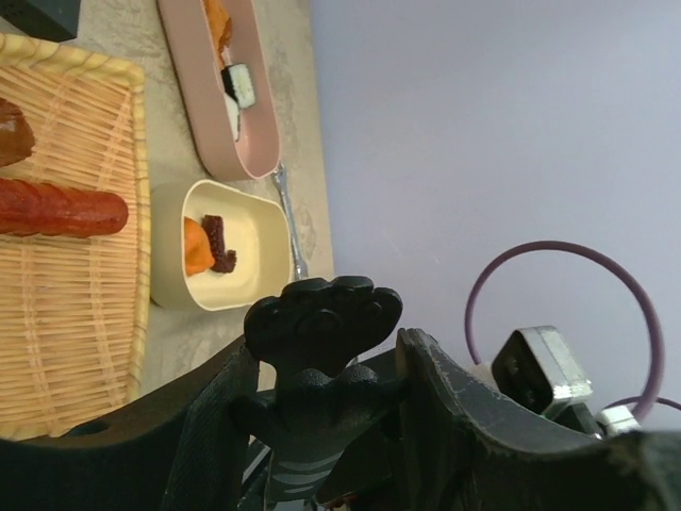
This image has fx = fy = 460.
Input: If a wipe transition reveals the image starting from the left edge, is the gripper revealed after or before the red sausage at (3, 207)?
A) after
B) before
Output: A)
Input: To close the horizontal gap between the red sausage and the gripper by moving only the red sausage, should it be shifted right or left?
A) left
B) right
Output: B)
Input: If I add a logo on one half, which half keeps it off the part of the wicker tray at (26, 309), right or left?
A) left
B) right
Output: B)
